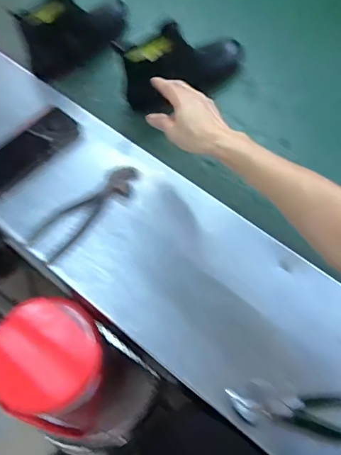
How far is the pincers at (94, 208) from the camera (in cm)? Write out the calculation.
Endpoints: (27, 248), (121, 166)
Actual size ≈ 18.4 cm
Size in the image = sqrt((121 - 27)^2 + (248 - 166)^2) = 125 px
Focal length ≈ 420 px
Distance = focal length * actual size / size in the image = 420 * 18.4 / 125 = 61.8 cm
